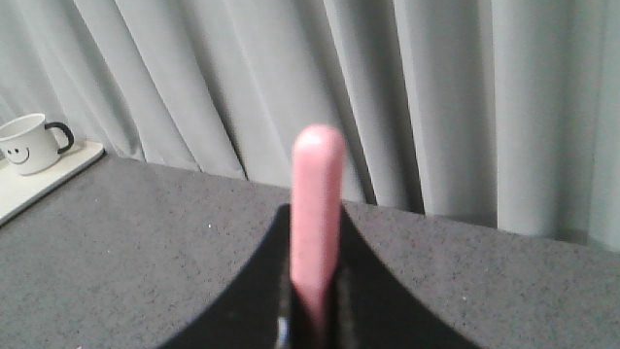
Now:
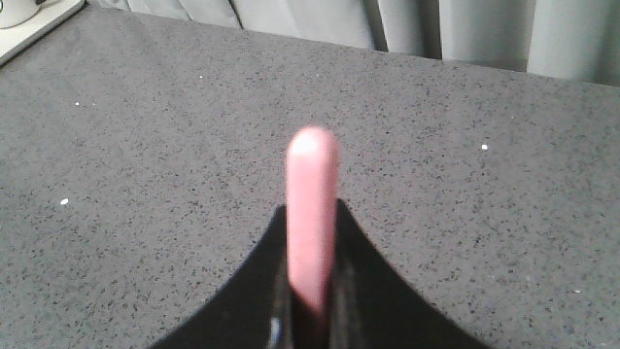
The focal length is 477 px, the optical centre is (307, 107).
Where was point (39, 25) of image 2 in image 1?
[60, 173]
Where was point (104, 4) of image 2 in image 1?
[122, 155]
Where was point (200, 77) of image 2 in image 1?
[209, 226]
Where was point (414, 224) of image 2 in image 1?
out of view
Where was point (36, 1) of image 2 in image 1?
[58, 150]
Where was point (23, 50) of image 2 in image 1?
[43, 196]
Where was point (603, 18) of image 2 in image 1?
[552, 186]
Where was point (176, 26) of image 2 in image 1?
[187, 177]
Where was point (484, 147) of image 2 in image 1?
[464, 298]
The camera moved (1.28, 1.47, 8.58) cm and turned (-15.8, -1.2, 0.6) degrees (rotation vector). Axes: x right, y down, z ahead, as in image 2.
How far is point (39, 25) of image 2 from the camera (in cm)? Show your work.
Same point in image 1: (60, 173)
Lens distortion: small
Corrected for the turn = (60, 173) rotated by (15.8, 1.2, -0.6) degrees = (73, 43)
Parallax in x = 73 − 39 = 34 px
Pixels from centre = 73 − 307 = -234 px
Depth = (focal length × move right − pixels from centre × move ahead) ÷ parallax = (477 × 1.28 − (-234) × 8.58) ÷ 34 = (610.56 − (-2007.72)) ÷ 34 = 2618.28 ÷ 34 = 77.0 cm
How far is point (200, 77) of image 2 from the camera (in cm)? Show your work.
Same point in image 1: (209, 226)
Lens distortion: small
Corrected for the turn = (209, 226) rotated by (15.8, 1.2, -0.6) degrees = (223, 93)
Parallax in x = 223 − 200 = 23 px
Pixels from centre = 223 − 307 = -84 px
Depth = (focal length × move right − pixels from centre × move ahead) ÷ parallax = (477 × 1.28 − (-84) × 8.58) ÷ 23 = (610.56 − (-720.72)) ÷ 23 = 1331.28 ÷ 23 = 57.9 cm
